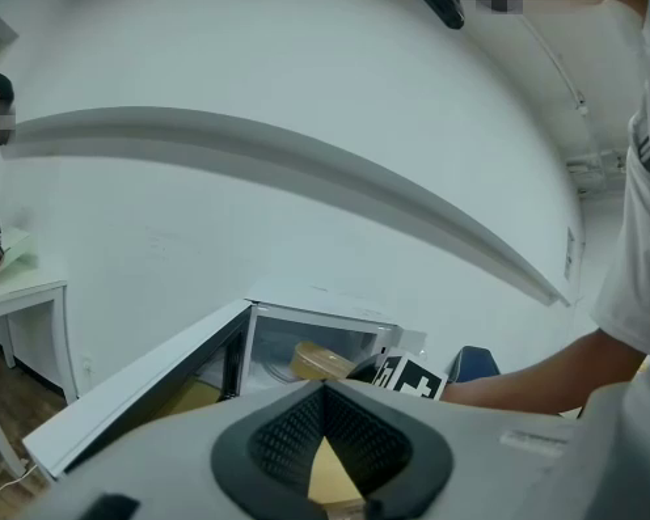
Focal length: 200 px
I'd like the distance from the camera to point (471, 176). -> 801 mm
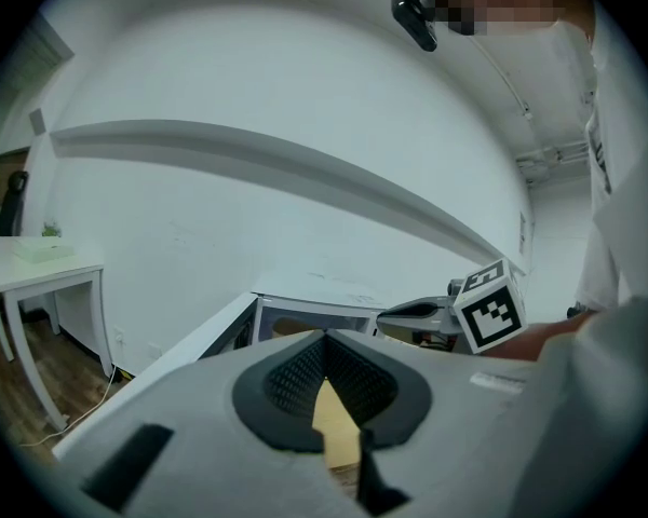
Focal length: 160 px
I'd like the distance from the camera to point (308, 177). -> 713 mm
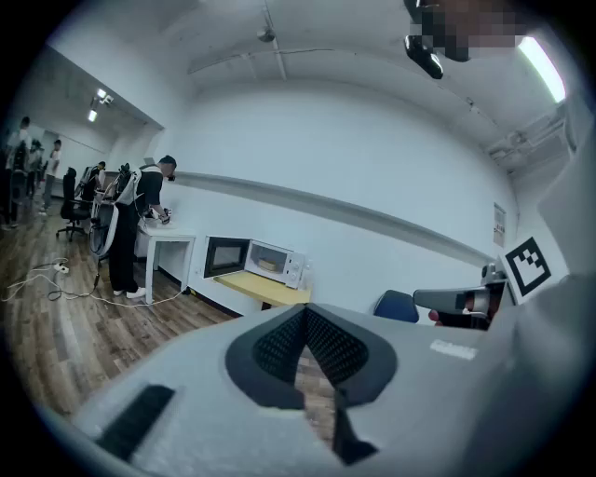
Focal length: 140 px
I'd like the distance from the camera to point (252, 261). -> 1082 mm
